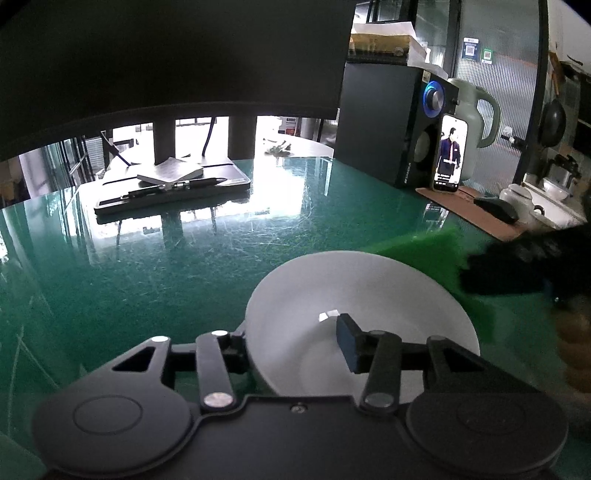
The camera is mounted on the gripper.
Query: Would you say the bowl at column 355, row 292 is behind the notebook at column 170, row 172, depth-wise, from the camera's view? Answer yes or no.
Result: no
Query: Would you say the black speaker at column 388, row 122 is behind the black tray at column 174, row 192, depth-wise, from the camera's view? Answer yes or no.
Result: yes
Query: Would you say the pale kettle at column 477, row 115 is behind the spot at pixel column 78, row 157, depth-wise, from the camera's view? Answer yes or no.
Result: no
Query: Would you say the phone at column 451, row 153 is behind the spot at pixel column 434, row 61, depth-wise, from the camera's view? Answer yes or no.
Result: no
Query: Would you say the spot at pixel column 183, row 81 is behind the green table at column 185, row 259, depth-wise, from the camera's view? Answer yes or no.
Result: yes
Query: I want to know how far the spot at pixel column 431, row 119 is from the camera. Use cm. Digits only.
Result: 40.3
